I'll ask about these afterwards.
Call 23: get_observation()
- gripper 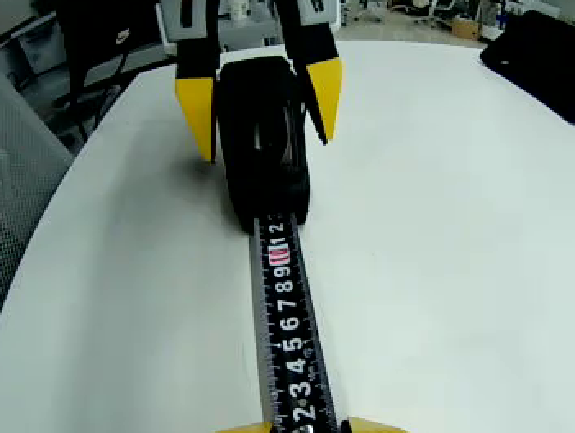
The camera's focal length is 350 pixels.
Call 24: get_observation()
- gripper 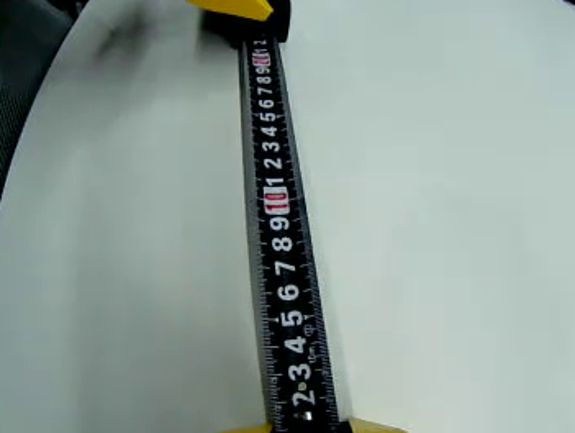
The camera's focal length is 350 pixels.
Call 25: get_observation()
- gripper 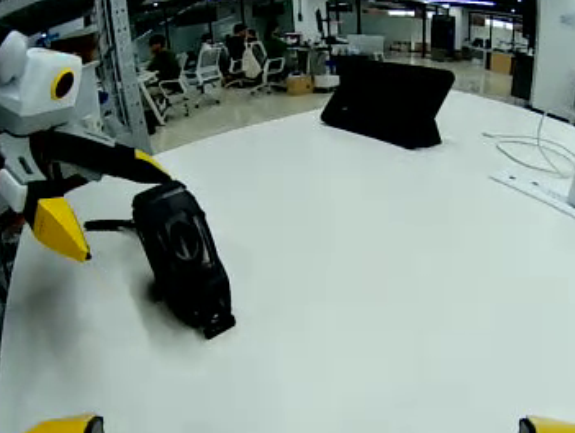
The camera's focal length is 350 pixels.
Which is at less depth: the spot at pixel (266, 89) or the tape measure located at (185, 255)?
The tape measure located at (185, 255)
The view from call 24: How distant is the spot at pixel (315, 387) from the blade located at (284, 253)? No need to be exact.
5cm
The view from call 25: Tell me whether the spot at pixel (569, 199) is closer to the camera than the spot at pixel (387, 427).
No
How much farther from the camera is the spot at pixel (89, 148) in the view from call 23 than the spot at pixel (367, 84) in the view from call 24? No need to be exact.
13cm
